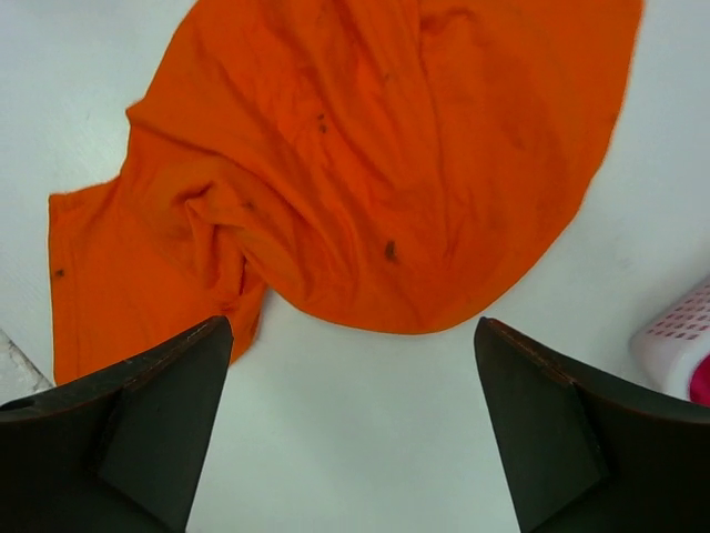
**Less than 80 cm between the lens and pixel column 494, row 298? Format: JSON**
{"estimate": true}

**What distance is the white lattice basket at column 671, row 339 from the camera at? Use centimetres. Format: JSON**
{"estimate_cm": 32.7}

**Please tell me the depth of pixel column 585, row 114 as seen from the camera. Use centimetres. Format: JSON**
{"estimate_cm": 35.6}

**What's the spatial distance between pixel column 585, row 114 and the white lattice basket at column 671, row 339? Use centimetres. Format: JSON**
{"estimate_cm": 18.9}

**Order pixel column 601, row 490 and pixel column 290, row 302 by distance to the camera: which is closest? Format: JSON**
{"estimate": "pixel column 601, row 490"}

